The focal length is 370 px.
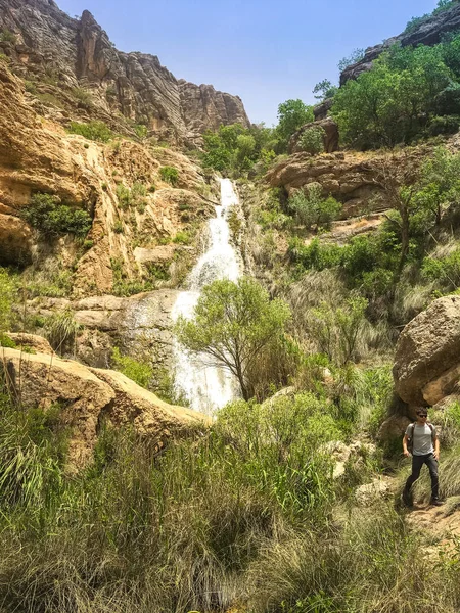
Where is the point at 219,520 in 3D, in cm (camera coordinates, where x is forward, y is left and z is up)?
(433, 13, -252)

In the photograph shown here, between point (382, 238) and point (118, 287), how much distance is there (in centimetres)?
1349

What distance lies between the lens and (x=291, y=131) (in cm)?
4059

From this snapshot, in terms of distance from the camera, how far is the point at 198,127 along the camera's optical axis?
63.7 metres

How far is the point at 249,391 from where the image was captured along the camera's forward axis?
13.3 m

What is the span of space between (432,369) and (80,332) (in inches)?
495

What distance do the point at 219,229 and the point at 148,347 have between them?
13.6m

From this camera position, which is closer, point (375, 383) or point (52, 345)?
point (375, 383)

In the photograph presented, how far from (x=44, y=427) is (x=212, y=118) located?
73.5 metres

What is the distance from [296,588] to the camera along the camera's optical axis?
345cm

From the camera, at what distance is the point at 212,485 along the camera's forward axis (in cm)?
443

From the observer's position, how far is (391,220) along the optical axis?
1689cm

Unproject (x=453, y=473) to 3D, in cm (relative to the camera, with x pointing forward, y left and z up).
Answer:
(552, -336, -251)

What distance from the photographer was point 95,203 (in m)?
20.8

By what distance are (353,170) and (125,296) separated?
61.1 feet

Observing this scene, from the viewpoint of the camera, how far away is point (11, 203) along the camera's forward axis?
18062mm

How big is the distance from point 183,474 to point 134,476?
61 centimetres

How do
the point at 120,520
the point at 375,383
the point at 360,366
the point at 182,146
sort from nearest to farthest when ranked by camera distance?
the point at 120,520, the point at 375,383, the point at 360,366, the point at 182,146

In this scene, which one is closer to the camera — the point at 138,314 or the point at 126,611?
the point at 126,611

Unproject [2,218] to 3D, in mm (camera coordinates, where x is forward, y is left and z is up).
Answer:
(17375, 10755, 4181)

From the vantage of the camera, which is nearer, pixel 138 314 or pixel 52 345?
pixel 52 345

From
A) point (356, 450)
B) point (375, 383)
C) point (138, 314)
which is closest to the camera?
point (356, 450)

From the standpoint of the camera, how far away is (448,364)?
7.36 meters
